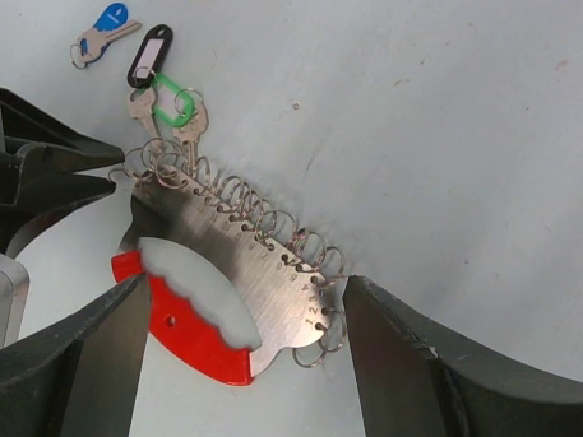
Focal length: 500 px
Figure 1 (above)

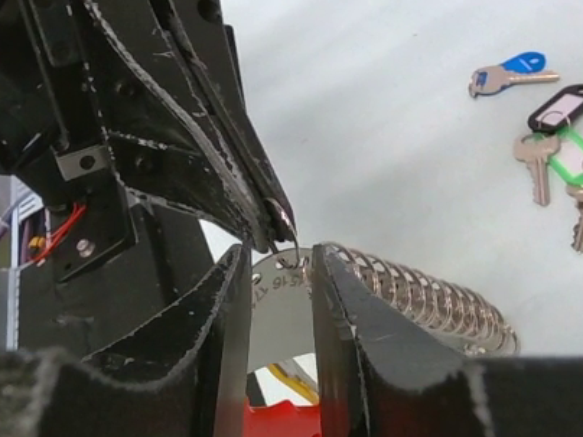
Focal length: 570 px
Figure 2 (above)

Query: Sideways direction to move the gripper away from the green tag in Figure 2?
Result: Left.
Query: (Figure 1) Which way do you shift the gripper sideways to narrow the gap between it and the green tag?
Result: Left.
